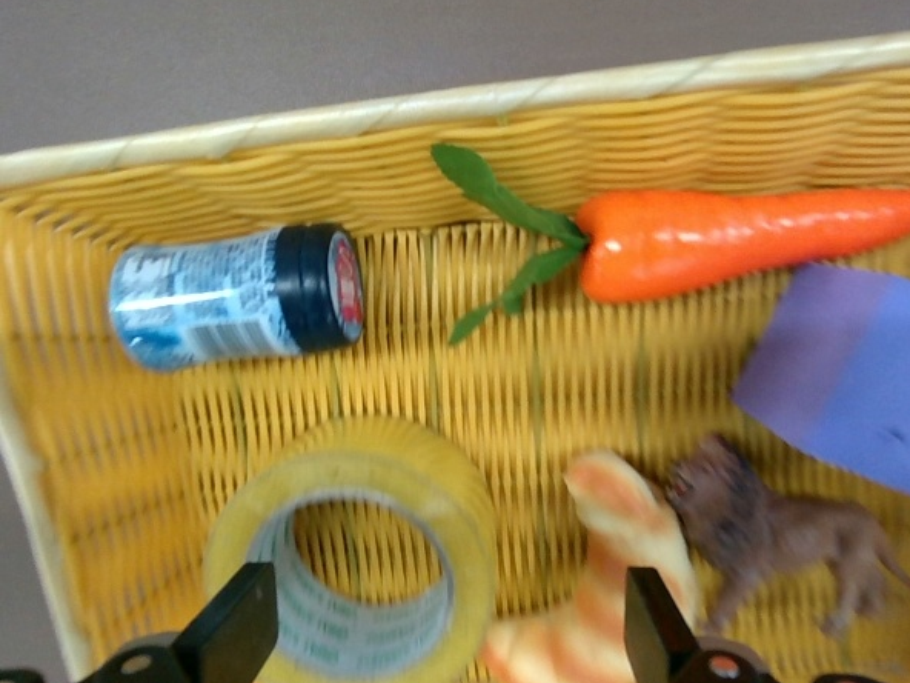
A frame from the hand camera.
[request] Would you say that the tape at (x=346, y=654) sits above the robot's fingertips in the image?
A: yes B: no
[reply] B: no
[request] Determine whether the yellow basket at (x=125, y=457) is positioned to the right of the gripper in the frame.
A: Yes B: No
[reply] B: No
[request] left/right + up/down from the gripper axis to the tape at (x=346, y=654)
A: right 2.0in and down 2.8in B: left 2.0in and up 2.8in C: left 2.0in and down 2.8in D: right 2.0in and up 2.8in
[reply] C: left 2.0in and down 2.8in
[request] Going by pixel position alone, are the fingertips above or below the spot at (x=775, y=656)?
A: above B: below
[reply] A: above
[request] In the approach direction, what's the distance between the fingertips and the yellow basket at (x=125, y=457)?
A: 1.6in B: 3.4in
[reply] B: 3.4in
